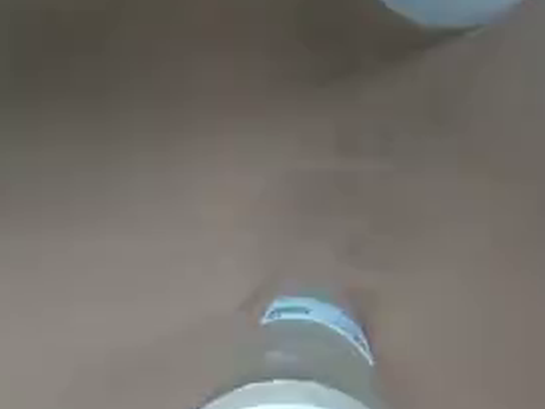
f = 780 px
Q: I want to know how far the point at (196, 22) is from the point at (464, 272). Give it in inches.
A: That's roughly 6.7 inches.
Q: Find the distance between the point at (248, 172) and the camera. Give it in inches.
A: Estimated at 14.4 inches.
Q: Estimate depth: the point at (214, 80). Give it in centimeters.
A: It's roughly 36.5 centimeters from the lens.
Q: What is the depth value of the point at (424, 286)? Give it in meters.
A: 0.367 meters.
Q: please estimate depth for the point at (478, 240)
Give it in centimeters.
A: Maybe 36.5 centimeters.
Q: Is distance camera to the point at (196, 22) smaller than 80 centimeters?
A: yep
